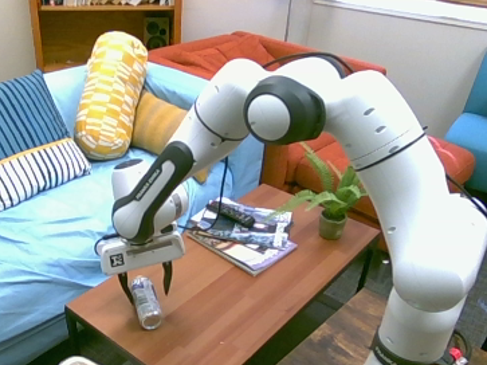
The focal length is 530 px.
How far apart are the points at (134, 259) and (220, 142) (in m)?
0.409
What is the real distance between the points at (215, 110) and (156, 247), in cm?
42.9
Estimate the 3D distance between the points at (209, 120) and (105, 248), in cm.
42.7
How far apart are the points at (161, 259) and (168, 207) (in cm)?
20.9
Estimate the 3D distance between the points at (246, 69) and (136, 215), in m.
0.339
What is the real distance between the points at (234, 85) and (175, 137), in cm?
14.7
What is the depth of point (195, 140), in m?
0.929
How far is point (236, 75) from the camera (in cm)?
85.3
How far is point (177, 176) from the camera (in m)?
0.951
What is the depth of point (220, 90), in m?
0.876
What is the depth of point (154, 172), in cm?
97.1
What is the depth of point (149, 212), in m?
1.010
